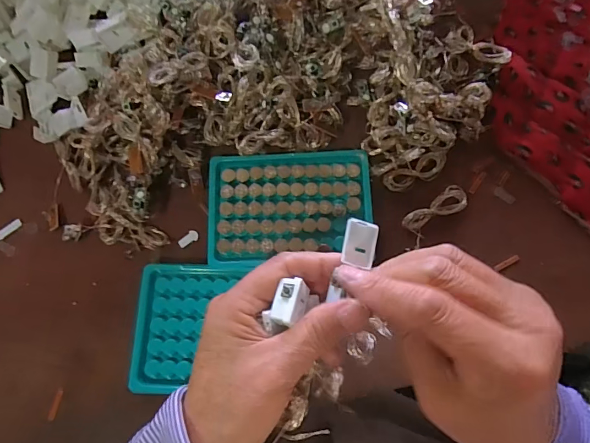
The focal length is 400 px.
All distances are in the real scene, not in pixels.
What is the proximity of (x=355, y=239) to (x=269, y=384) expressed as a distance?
0.310 feet

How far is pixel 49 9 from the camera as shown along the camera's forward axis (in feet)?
1.23

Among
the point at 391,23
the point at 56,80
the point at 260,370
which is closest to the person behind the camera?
the point at 260,370

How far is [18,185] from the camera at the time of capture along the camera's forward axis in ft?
1.19

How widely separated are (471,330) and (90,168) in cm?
32.1

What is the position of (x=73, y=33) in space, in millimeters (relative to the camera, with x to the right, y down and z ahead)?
(-202, -171, 369)

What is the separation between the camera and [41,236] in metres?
0.35

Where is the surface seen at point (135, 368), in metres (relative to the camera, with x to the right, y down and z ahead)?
(-0.119, 0.110, 0.298)

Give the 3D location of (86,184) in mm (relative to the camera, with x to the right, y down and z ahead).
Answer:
(-182, -32, 351)

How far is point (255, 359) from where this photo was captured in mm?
213

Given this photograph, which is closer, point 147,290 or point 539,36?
point 147,290

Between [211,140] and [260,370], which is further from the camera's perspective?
[211,140]

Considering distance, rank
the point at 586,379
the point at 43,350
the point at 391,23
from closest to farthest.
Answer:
the point at 391,23 → the point at 43,350 → the point at 586,379

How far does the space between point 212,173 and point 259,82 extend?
84mm

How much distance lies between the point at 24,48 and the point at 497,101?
428 mm

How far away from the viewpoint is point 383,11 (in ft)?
0.99

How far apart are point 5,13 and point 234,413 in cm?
42.1

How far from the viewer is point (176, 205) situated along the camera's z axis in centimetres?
34.3

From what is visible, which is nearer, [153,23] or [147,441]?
[147,441]

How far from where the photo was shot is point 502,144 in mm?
336

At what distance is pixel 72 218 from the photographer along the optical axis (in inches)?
13.93

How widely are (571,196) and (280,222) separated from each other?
0.778 feet

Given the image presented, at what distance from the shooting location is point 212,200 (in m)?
0.33
